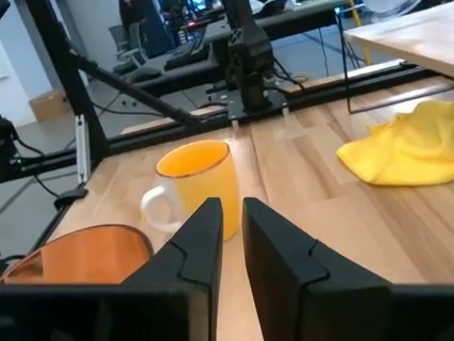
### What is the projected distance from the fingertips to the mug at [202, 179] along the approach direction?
About 0.227 meters, forward only.

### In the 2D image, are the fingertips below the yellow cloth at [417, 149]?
Yes.

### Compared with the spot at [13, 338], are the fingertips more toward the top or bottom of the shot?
The fingertips are closer to the top edge than the spot at [13, 338].

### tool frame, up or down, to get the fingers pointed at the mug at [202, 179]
For pointing at the mug at [202, 179], the required vertical shift in the end effector's frame is down.

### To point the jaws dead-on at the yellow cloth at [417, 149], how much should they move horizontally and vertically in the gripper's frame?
The gripper should go 0.260 meters right and 0.096 meters down.

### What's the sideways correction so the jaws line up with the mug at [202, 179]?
It comes to 0.012 meters left.

